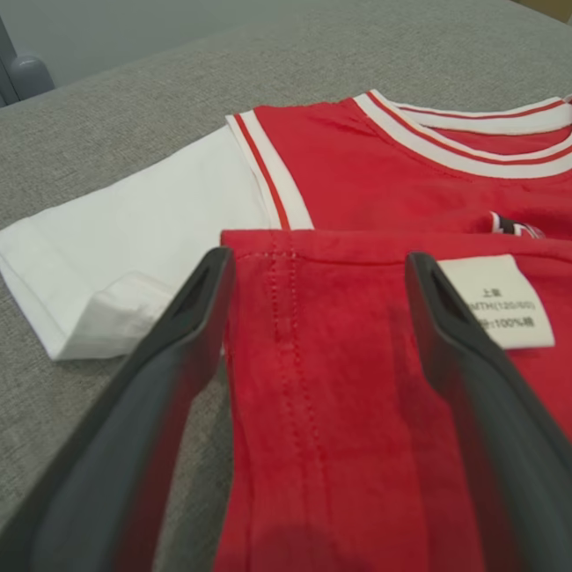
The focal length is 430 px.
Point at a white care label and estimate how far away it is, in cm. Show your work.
Position in the image: (492, 284)
Endpoints: (473, 257), (533, 347)
Size in the image = √((533 − 473)² + (347 − 257)²) = 108 px
Actual size ≈ 2.8 cm
Depth = focal length × actual size ÷ size in the image = 430 × 2.8 ÷ 108 = 11.1 cm
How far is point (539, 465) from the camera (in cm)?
6.1
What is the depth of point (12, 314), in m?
0.150
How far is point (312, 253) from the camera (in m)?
0.117
